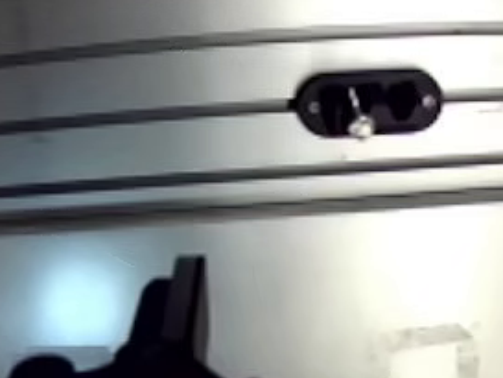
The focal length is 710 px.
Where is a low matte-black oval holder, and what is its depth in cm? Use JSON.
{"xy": [363, 104], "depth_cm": 48.1}
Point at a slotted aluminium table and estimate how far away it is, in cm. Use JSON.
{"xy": [32, 39], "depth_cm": 47.4}
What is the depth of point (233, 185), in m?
0.52
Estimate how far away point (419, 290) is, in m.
0.54
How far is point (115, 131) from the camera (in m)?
0.50
